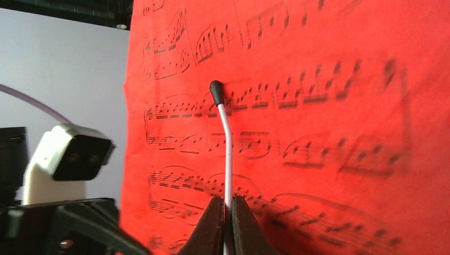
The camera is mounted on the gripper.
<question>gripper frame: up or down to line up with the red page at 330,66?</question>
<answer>Up.</answer>
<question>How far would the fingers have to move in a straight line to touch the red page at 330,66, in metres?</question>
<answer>Approximately 0.07 meters.</answer>
